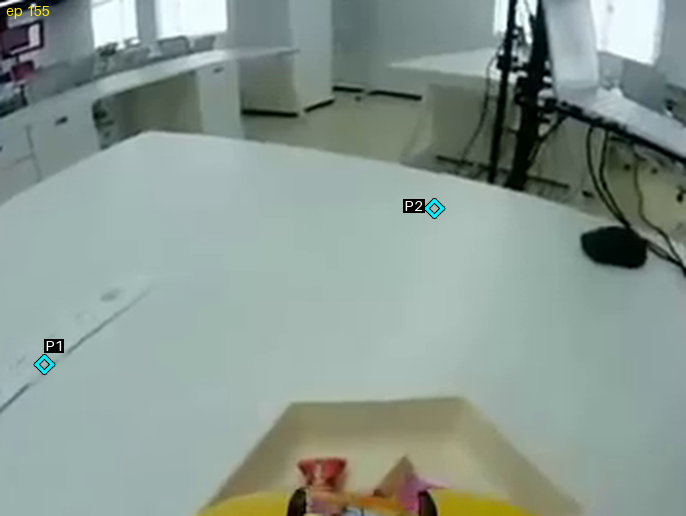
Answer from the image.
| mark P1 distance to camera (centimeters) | 33.1 |
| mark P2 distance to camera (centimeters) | 56.7 |
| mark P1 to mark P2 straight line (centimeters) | 49.6 |
